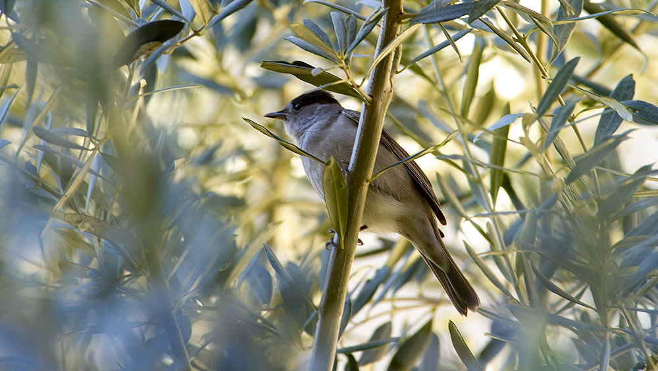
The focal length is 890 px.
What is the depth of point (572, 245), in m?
0.37
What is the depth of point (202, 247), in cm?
41.0
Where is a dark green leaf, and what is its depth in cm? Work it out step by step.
Location: (310, 79)
Edge pixels: (266, 60), (362, 97)
Apparent span = √((362 - 266)² + (97 - 60)²) = 103 px
Physical span ≈ 4.8 cm
Depth = focal length · physical span / apparent span = 890 · 4.8 / 103 = 41.5 cm
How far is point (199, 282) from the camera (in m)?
0.41
